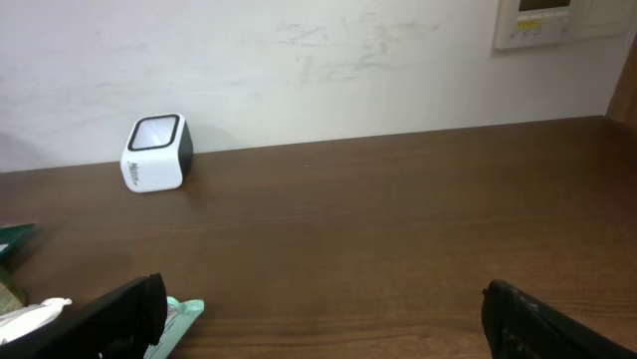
Question: how far the surface at 493,327 from the surface at 204,309
In mm, please.
Answer: Approximately 280 millimetres

Question: Range to the surface at 493,327 (mm)?
Answer: Approximately 89 millimetres

Question: Depth of the surface at 97,20 from the viewer (mm)?
Answer: Approximately 520 millimetres

Question: The surface at 43,189: less than 1200 millimetres from camera? (Y/N)
Answer: Y

